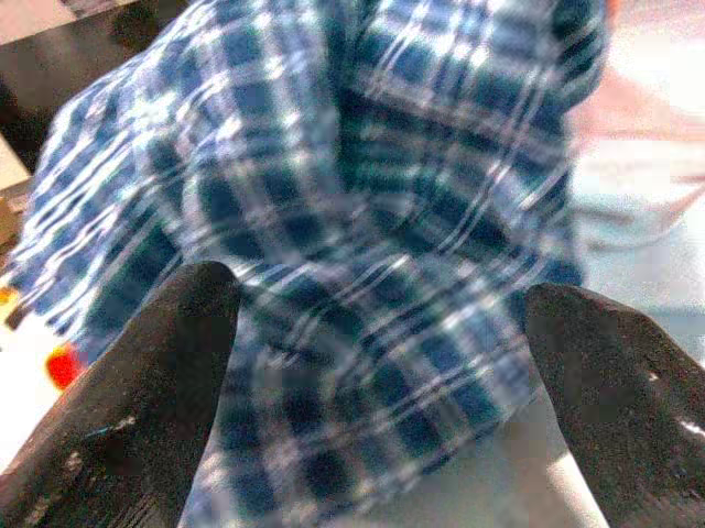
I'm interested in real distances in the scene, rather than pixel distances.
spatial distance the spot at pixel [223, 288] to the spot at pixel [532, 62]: 11.3 centimetres
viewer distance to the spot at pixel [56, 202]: 16.4 centimetres
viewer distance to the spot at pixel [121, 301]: 12.9 centimetres
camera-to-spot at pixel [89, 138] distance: 16.4 centimetres
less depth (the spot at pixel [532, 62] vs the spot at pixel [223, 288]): the spot at pixel [223, 288]
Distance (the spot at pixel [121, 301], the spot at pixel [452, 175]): 11.1 centimetres
